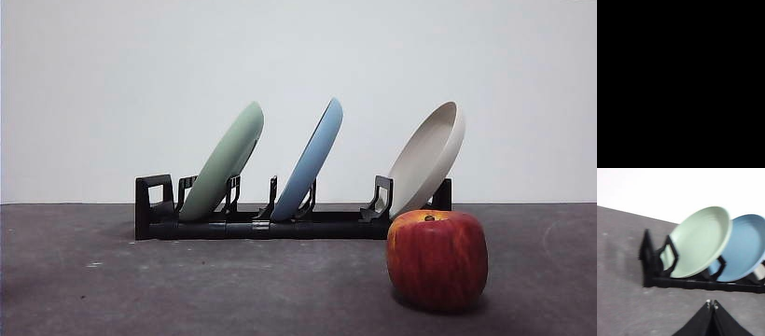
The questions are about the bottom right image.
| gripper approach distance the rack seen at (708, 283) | 34.2 centimetres |
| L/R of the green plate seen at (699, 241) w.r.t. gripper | left |
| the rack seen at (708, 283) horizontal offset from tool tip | 0.8 centimetres left |
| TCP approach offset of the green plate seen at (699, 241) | 38.8 centimetres |
